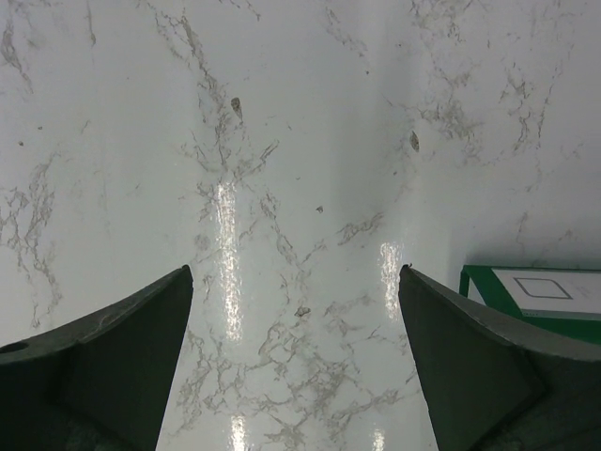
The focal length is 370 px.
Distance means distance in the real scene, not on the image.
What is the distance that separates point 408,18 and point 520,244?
0.171 meters

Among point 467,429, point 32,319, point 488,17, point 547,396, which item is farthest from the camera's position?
point 32,319

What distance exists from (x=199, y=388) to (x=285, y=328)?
97 millimetres

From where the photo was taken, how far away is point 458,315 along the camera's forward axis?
0.095m

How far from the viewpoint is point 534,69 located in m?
0.234

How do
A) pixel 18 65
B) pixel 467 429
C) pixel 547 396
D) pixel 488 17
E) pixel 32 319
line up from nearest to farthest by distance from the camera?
pixel 547 396 < pixel 467 429 < pixel 488 17 < pixel 18 65 < pixel 32 319

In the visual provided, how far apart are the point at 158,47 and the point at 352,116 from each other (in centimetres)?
15.1

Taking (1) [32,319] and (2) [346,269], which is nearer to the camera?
(2) [346,269]

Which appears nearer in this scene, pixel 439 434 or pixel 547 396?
pixel 547 396

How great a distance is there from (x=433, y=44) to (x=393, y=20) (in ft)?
0.100

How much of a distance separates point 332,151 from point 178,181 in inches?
4.73

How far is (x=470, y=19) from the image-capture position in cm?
23.4

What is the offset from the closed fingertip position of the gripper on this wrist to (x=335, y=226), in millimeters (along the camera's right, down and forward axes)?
(29, -20, 122)

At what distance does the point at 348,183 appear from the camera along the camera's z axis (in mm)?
264

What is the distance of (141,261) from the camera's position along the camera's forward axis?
0.985ft

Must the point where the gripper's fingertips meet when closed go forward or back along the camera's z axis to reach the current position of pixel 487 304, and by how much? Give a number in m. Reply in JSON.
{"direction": "forward", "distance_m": 0.056}

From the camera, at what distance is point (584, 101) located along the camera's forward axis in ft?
0.764

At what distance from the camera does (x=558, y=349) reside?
0.069 meters

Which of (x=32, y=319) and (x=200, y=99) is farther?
(x=32, y=319)

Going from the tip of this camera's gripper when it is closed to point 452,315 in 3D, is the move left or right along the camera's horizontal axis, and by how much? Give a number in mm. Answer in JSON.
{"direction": "right", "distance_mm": 43}

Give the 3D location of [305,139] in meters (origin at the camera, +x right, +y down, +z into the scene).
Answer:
(0.005, -0.062, 0.263)

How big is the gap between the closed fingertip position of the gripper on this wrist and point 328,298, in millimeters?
140

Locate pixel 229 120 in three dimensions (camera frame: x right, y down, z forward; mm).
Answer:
(-51, -77, 268)

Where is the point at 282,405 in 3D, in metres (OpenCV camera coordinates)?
(-0.014, 0.150, 0.306)

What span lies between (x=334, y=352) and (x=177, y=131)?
209 millimetres

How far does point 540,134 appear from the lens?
0.240 meters

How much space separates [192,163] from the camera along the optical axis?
0.278m
